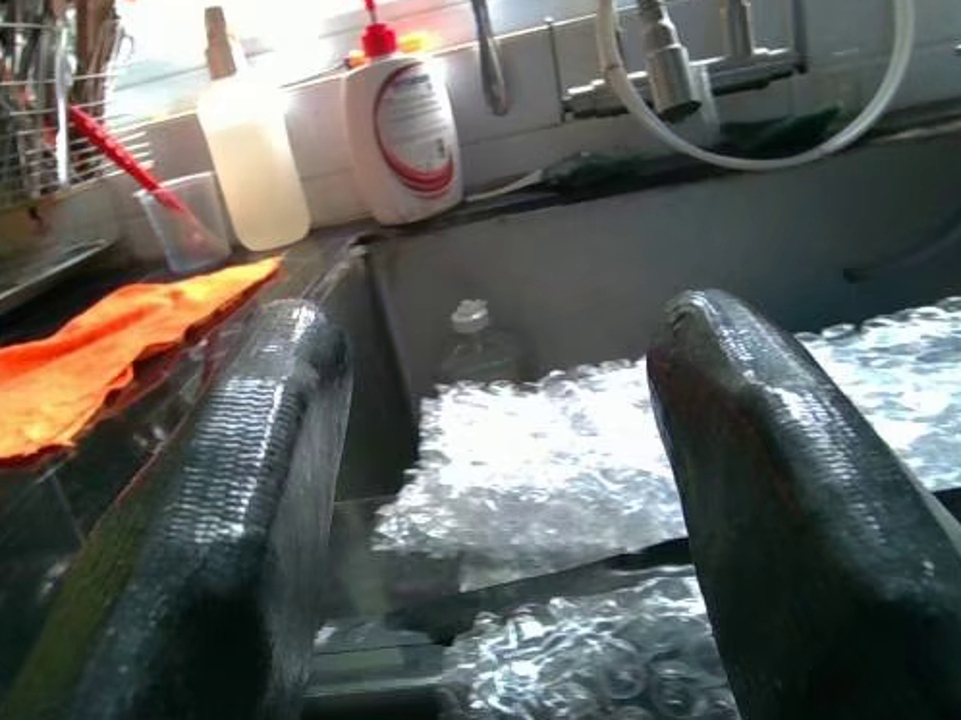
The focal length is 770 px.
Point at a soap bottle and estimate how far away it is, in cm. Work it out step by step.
Pixel: (406, 128)
Endpoints: (349, 111), (447, 91)
Apparent size = sqrt((447 - 349)^2 + (111 - 91)^2) = 100 px
True size ≈ 8.5 cm
Distance from the camera = focal length * true size / apparent size = 770 * 8.5 / 100 = 65.5 cm
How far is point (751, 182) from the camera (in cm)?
59.6
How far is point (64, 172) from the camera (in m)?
0.56
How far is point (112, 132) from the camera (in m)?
0.67
